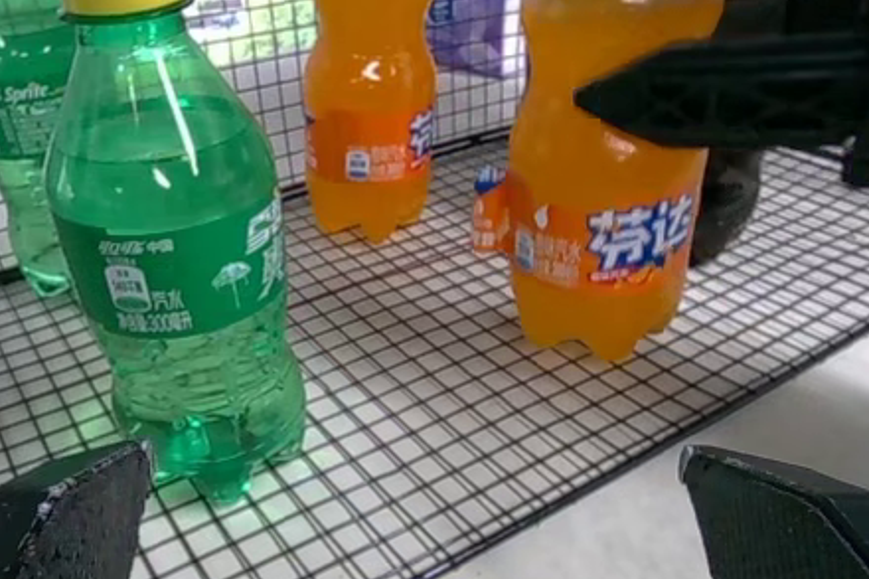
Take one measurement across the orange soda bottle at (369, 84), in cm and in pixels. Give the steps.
Physical size ≈ 6.0 cm
Edges: (304, 83), (435, 87)
Apparent size = √((435 − 304)² + (87 − 83)²) = 131 px
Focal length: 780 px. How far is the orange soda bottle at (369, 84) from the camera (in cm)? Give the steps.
Depth = focal length × physical size ÷ apparent size = 780 × 6.0 ÷ 131 = 35.7 cm
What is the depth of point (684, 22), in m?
0.223
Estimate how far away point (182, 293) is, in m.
0.214
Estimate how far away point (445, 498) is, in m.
0.261
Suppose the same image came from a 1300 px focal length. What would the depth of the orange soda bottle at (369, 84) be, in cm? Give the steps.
Depth = focal length × physical size ÷ apparent size = 1300 × 6.0 ÷ 131 = 59.5 cm
